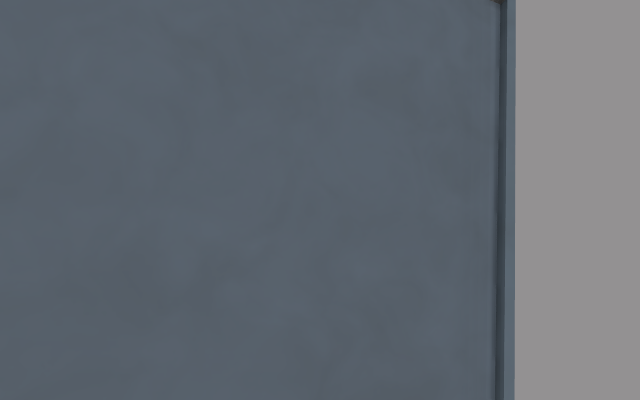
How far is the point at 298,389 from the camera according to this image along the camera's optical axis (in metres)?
1.258

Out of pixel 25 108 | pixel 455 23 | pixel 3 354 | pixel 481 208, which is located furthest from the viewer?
pixel 455 23

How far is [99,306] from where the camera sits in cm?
111.5

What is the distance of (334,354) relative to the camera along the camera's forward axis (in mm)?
1318

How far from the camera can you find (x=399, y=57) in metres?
1.636

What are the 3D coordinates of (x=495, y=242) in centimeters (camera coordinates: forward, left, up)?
(163.1, -88.1, -21.3)

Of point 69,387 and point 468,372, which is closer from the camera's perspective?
point 69,387

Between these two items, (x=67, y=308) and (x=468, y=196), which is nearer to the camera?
(x=67, y=308)

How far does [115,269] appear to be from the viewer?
3.757ft

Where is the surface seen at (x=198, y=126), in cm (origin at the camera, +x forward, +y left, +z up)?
(130.2, 48.7, 29.5)

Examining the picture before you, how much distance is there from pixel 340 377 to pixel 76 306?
99.6 cm

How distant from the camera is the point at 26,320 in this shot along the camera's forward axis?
1053mm

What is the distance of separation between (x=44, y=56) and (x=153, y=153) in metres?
0.508

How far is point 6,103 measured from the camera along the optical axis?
112.8 cm

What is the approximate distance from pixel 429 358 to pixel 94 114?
168.0cm

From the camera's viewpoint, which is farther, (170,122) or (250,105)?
(250,105)

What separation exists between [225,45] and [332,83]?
491 millimetres

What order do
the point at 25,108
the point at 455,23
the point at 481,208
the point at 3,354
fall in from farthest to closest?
the point at 455,23 → the point at 481,208 → the point at 25,108 → the point at 3,354

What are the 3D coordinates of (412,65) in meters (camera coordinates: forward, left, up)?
(1.651, -0.470, 0.684)

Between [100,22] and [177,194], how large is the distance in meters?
0.732

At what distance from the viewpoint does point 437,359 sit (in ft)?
4.738

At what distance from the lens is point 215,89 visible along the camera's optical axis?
52.92 inches

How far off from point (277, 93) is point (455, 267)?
114.9 centimetres
